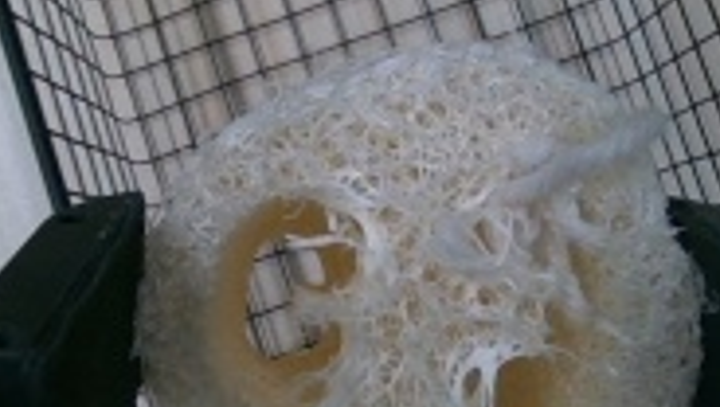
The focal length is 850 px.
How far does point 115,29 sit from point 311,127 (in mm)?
183

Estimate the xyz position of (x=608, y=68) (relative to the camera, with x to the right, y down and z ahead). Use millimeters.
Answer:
(72, -39, 251)

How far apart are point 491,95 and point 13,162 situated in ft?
0.651

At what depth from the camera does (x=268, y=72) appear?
0.817ft

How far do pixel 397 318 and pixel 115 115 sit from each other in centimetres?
18.5

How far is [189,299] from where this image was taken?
8.9 centimetres

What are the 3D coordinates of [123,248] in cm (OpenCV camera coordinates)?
(-2.4, 0.5, 8.6)

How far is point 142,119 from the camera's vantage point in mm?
248

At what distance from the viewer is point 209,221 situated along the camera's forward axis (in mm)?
87

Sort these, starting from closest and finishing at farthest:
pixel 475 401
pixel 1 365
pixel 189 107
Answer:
pixel 1 365 < pixel 475 401 < pixel 189 107

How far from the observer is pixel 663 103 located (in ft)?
0.822

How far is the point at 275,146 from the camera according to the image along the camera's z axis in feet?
0.281

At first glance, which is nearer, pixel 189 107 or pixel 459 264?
pixel 459 264

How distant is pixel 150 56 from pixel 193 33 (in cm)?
1.5

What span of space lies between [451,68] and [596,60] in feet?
0.580

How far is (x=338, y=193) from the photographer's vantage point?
8.4 cm

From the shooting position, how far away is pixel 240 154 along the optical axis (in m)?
0.086

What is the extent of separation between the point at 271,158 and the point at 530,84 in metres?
0.027

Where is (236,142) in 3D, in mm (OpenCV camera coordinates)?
(-13, -6, 87)

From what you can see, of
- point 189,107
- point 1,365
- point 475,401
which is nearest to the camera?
point 1,365

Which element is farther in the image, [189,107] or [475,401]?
[189,107]

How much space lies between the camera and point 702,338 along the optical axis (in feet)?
0.297
